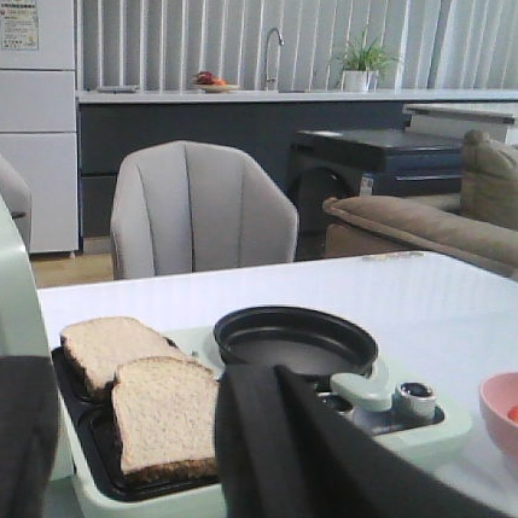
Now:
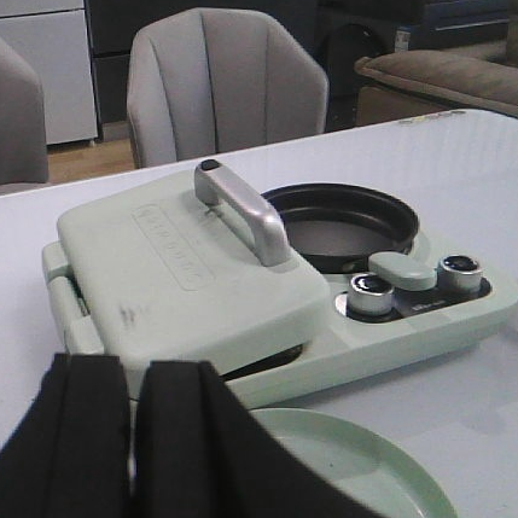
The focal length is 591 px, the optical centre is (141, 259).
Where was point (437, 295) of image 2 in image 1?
[395, 418]
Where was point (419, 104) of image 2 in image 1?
[381, 244]
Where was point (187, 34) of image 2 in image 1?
[171, 163]
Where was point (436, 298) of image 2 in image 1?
[394, 422]
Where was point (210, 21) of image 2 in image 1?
[193, 153]
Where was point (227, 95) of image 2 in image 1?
[205, 221]
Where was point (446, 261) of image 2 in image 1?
[402, 387]
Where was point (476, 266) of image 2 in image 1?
[430, 393]
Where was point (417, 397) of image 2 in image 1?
out of view
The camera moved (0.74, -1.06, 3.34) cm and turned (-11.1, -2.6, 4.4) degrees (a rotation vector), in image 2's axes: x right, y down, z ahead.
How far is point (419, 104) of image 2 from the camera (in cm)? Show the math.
Match in image 1: (381, 244)
Lens distortion: small
With the camera's turn undone = (381, 244) rotated by (11.1, 2.6, -4.4) degrees = (414, 105)
Parallax in x = 414 − 419 = -5 px, too small to triangulate
Estimated depth ≈ 169.4 cm
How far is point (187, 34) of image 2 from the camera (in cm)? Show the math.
Match in image 1: (171, 163)
Lens distortion: small
With the camera's turn undone = (171, 163) rotated by (11.1, 2.6, -4.4) degrees = (188, 36)
Parallax in y = 36 − 34 = 2 px, too small to triangulate
Estimated depth ≈ 140.5 cm
